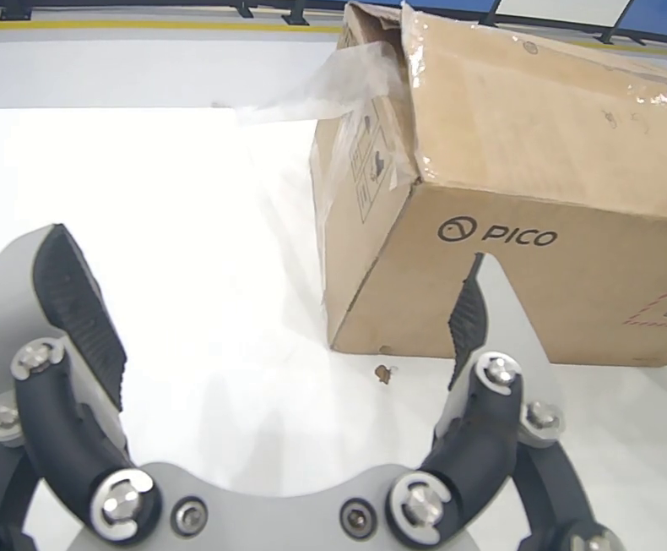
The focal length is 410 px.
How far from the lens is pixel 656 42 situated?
12.234 ft

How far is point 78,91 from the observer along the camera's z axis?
1.358m

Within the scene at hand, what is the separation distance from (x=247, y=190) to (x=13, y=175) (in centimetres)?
21.8

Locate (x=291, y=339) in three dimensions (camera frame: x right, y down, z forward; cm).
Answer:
(-3.1, 4.7, 30.3)

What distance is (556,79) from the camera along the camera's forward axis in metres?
0.239

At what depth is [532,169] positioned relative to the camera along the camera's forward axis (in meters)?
0.199

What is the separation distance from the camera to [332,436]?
0.888 ft

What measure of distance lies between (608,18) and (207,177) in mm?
4173

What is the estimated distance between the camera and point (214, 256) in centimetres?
32.7

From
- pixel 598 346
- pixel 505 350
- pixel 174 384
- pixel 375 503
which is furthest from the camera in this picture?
pixel 598 346

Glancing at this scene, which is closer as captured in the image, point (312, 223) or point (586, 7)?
point (312, 223)

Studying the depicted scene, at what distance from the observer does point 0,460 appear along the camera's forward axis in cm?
7.1

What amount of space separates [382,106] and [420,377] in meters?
0.194

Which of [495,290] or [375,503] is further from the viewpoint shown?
[495,290]

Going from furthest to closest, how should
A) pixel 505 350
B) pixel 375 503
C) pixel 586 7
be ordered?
pixel 586 7, pixel 505 350, pixel 375 503

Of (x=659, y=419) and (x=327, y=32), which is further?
(x=327, y=32)

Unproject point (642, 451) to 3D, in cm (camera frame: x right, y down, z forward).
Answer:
(22.9, 13.1, 32.9)

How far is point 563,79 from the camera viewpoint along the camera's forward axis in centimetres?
24.1

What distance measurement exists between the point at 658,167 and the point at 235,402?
0.280 metres

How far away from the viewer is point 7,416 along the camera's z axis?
0.074m

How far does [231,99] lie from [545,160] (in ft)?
5.293

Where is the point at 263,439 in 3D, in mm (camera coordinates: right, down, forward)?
(-43, 103, 257)

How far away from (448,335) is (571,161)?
137mm
